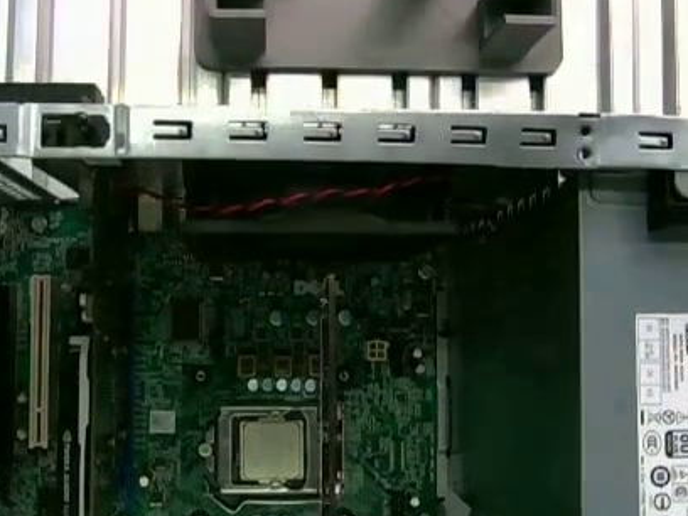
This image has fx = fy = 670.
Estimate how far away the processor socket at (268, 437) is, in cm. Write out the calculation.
Real size ≈ 4.5 cm
Edges: (268, 407), (268, 494)
Size in the image = 494 − 407 = 87 px
Depth = focal length × real size ÷ size in the image = 670 × 4.5 ÷ 87 = 34.7 cm
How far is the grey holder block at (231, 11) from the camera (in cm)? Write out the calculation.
Real size ≈ 2.8 cm
Edges: (206, 11), (263, 11)
Size in the image = 263 − 206 = 57 px
Depth = focal length × real size ÷ size in the image = 670 × 2.8 ÷ 57 = 32.9 cm
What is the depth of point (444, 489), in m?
0.365
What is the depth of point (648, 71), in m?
0.385
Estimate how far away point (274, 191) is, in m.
0.208
